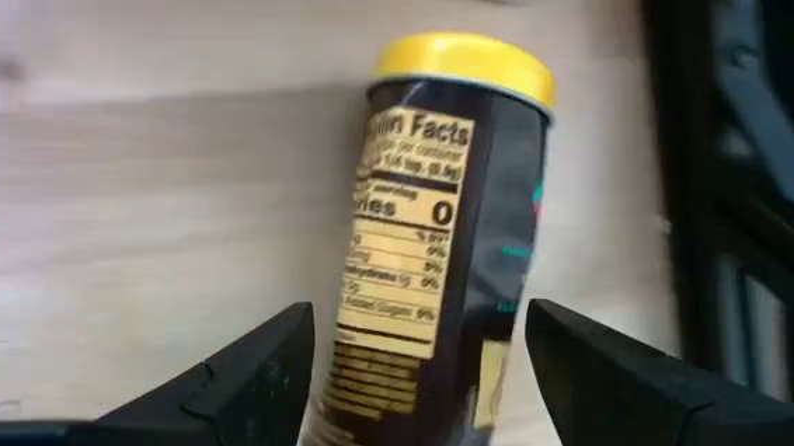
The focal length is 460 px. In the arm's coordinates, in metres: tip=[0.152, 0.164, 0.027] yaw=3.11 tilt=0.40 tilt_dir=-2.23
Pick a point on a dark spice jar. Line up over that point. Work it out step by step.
Dark spice jar: pixel (432, 265)
Where the gripper would land: (431, 326)
Gap right in the image ~ -0.004 m
Gap up in the image ~ 0.016 m
Image right, in the arm's axes = (cos(yaw), sin(yaw)) = (cos(3.11), sin(3.11)) = (-1.000, 0.032)
Image up, in the arm's axes = (-sin(yaw), cos(yaw)) = (-0.032, -1.000)
Move = gap right * image right + gap up * image up = -0.004 * (-1.000, 0.032) + 0.016 * (-0.032, -1.000) = (0.003, -0.016) m
Target = tip + move = (0.152, 0.164) + (0.003, -0.016) = (0.155, 0.148) m
Distance to move = sqrt(0.003**2 + (-0.016)**2) = 0.016 m
Already lined up (within 0.02 m)? 0.016 < 0.02, so yes
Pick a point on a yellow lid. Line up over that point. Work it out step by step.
Yellow lid: pixel (463, 63)
Where the gripper would land: (431, 326)
Gap right in the image ~ 0.004 m
Gap up in the image ~ 0.059 m
Image right, in the arm's axes = (cos(yaw), sin(yaw)) = (cos(3.11), sin(3.11)) = (-1.000, 0.032)
Image up, in the arm's axes = (-sin(yaw), cos(yaw)) = (-0.032, -1.000)
Move = gap right * image right + gap up * image up = 0.004 * (-1.000, 0.032) + 0.059 * (-0.032, -1.000) = (-0.006, -0.059) m
Target = tip + move = (0.152, 0.164) + (-0.006, -0.059) = (0.146, 0.105) m
Distance to move = sqrt((-0.006)**2 + (-0.059)**2) = 0.059 m
Already lined up (within 0.02 m)? 0.059 >= 0.02, so no
